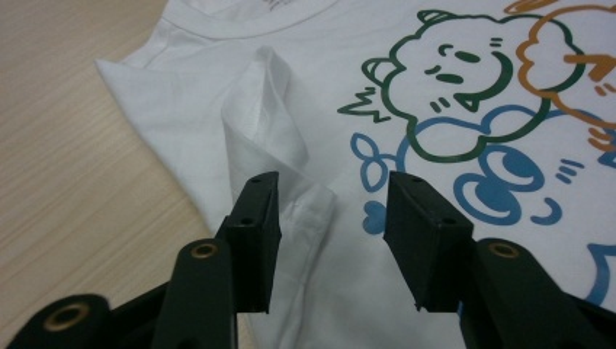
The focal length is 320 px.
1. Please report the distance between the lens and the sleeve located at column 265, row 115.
approx. 6.2 in
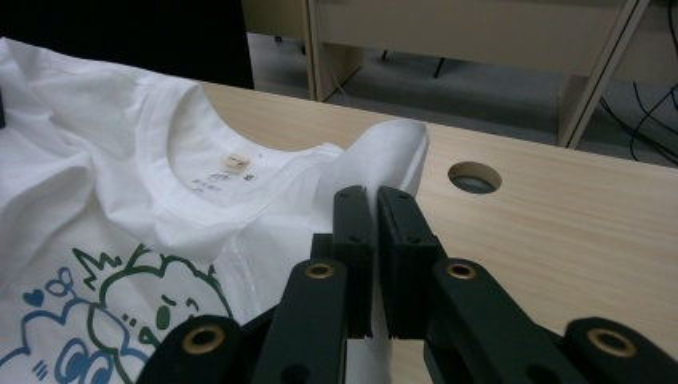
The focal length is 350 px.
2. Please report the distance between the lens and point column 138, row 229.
approx. 6.9 in
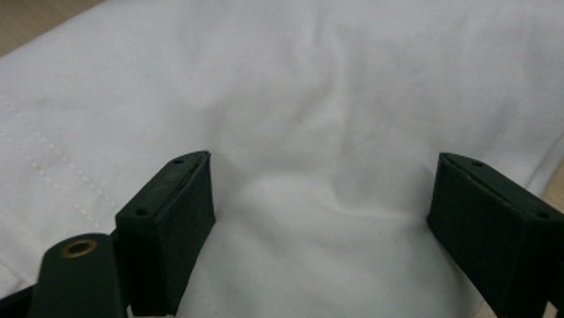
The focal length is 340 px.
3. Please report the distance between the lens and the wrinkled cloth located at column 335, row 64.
approx. 5.4 in
